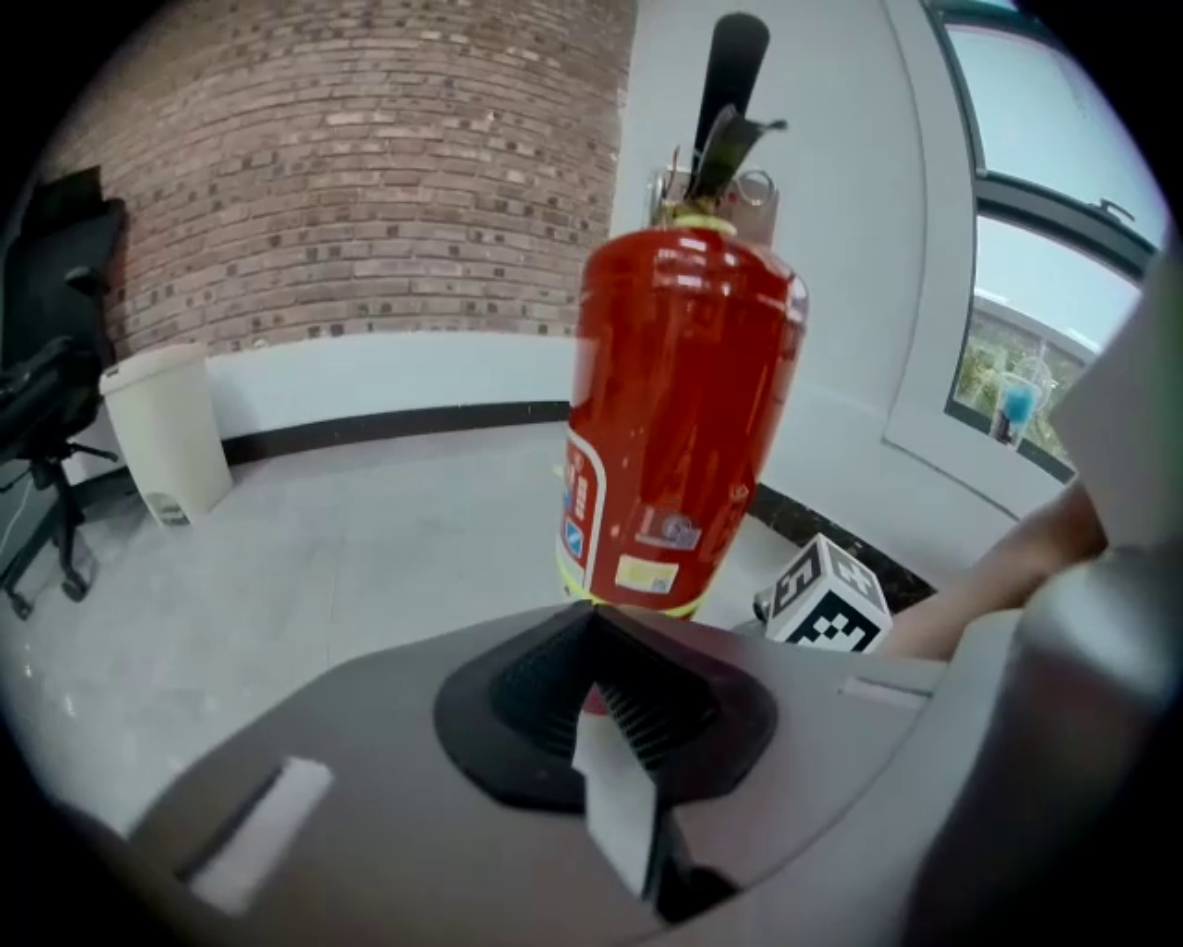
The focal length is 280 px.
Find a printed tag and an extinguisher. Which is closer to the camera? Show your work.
Printed tag: pixel (651, 578), depth ≈ 14.9 cm
Extinguisher: pixel (692, 317), depth ≈ 9.9 cm
Compare the depths: 9.9 < 14.9
Answer: extinguisher
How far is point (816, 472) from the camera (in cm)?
51.5
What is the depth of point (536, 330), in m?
0.996
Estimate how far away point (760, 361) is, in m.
0.103
